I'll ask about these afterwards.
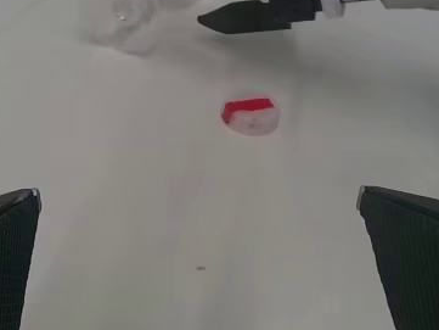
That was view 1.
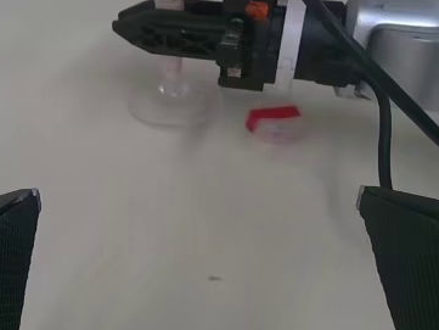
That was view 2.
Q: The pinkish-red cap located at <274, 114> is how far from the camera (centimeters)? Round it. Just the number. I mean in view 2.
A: 35
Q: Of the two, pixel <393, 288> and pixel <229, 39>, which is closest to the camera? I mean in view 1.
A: pixel <393, 288>
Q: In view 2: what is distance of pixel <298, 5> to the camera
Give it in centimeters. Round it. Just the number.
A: 27
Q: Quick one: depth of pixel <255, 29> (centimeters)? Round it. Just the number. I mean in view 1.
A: 38
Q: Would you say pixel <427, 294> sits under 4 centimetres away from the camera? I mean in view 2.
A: no
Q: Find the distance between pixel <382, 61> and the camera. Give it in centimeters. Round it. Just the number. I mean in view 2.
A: 28
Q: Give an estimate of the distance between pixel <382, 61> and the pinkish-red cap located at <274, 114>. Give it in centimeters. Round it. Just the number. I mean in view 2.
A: 9
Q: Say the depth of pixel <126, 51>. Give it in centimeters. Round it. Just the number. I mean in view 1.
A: 38
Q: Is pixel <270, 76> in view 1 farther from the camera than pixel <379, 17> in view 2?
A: yes
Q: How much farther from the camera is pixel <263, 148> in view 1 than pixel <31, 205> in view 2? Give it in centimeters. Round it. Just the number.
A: 24
